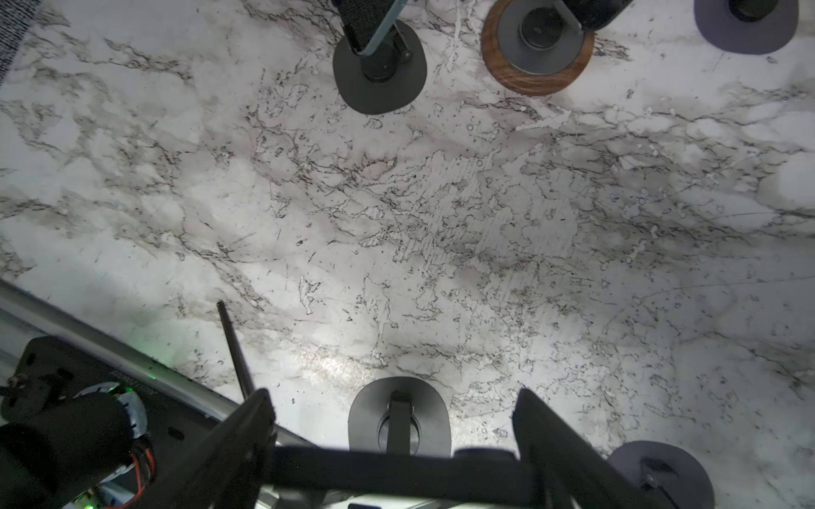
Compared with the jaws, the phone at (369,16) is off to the left.
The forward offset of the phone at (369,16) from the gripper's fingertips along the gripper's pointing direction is 17.1 centimeters.
